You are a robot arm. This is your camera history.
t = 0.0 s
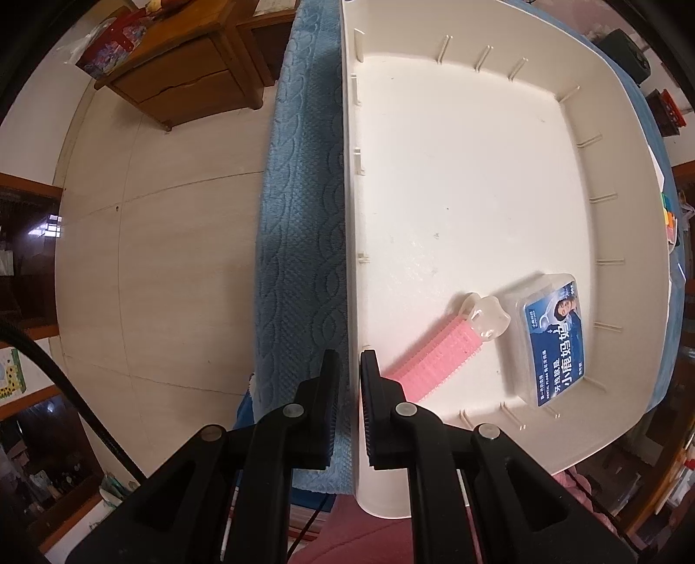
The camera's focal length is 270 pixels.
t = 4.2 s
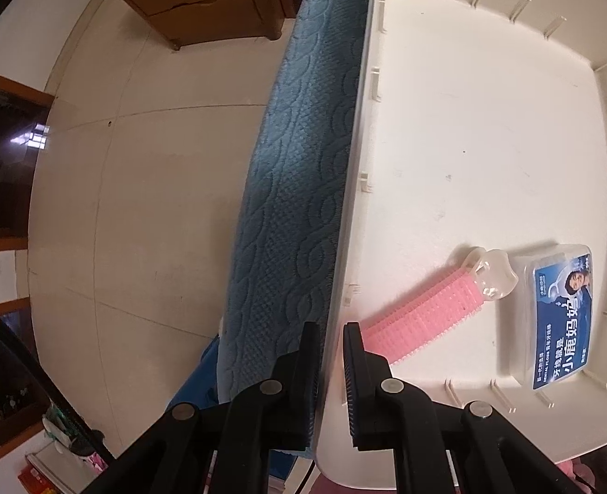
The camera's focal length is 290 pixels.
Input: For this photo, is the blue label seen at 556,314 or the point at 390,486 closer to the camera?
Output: The point at 390,486
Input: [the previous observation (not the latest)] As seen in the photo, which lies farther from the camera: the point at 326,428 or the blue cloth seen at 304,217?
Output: The blue cloth seen at 304,217
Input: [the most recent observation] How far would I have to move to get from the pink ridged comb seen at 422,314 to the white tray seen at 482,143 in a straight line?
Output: About 0.133 m
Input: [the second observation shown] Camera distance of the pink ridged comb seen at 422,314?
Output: About 0.157 m
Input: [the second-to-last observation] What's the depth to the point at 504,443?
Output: About 0.060 m
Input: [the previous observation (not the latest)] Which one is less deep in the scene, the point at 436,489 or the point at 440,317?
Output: The point at 436,489
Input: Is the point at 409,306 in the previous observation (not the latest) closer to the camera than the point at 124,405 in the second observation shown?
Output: Yes
